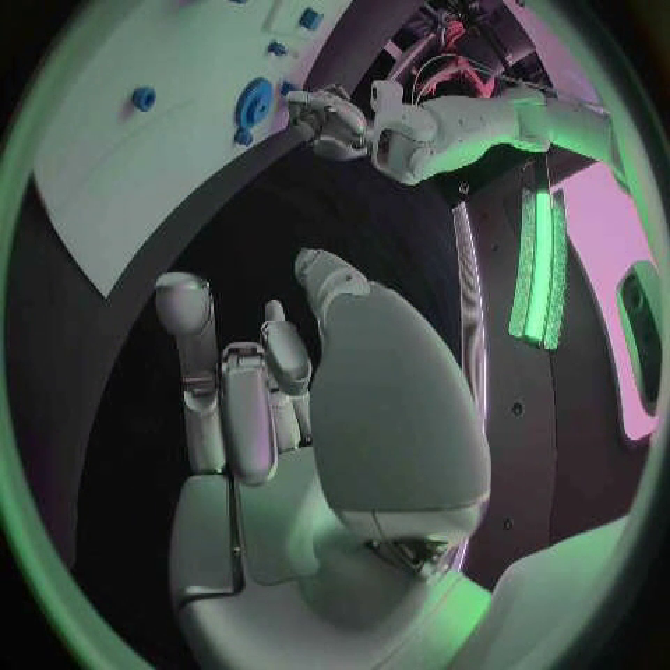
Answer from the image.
depth reading for point (180, 215) = 0.201 m.
camera depth of point (454, 203) = 2.164 m.
point (459, 299) depth = 1.575 m.
point (458, 186) depth estimate = 2.022 m.
range to point (221, 161) = 0.201 m.
